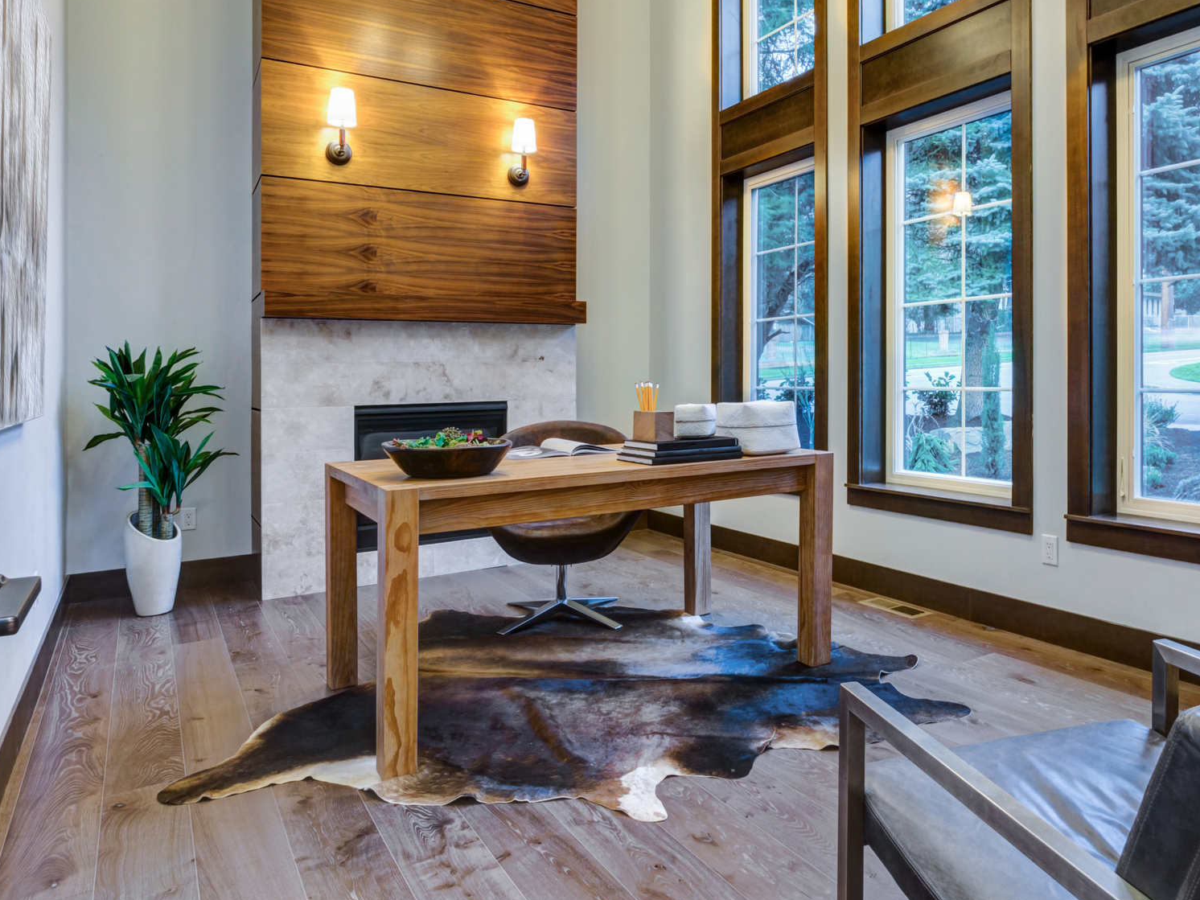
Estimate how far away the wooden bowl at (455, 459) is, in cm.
220.3
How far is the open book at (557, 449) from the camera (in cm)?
290.8
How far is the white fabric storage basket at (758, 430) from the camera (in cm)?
279.9
